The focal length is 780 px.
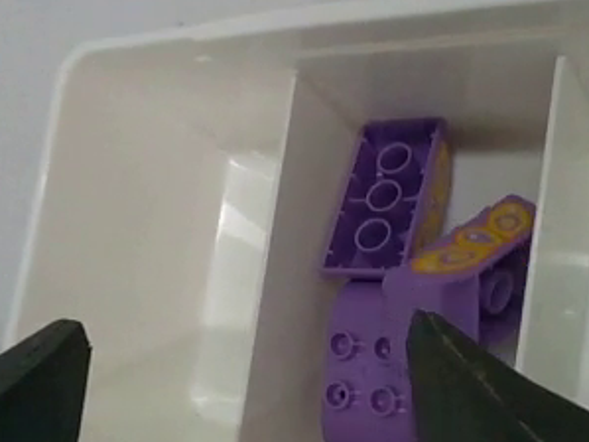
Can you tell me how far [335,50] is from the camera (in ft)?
0.792

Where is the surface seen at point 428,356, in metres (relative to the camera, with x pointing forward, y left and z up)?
(0.131, -0.022, -0.023)

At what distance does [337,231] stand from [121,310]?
9.5 cm

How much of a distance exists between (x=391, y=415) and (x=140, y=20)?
10.12 inches

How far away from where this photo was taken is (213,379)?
1.088ft

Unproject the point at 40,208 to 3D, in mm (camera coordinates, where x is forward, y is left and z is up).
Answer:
(274, 90, 4)

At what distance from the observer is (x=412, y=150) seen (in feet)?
0.900

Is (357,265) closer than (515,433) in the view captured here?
No

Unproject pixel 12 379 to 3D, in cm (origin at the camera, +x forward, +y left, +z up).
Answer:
(10.9, 4.0, -2.3)

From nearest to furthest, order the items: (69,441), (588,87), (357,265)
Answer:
(69,441), (588,87), (357,265)

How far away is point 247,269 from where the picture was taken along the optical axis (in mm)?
333

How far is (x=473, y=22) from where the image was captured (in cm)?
21.1

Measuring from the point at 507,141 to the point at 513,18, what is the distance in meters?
0.073

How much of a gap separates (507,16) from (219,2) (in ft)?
0.664

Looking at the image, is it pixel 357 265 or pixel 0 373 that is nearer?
pixel 0 373

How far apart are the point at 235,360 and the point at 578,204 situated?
0.520 ft

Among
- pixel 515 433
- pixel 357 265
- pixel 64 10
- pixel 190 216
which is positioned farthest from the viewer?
pixel 64 10

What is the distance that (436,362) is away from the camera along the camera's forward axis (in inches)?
4.87

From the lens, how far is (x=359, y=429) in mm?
246

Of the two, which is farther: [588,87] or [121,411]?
[121,411]

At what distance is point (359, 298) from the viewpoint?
0.831 ft

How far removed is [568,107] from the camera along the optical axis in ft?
0.709

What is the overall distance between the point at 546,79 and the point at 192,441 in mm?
206
